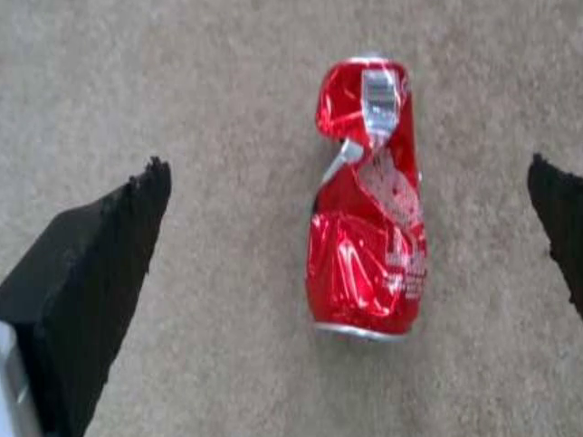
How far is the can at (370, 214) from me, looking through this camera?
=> 21.8 cm
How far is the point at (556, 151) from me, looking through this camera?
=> 28.5 cm
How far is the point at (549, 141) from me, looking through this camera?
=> 28.7 cm
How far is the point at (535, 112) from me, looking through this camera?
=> 29.4 cm
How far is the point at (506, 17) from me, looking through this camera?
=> 31.7 cm
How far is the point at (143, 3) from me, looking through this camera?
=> 33.2 cm
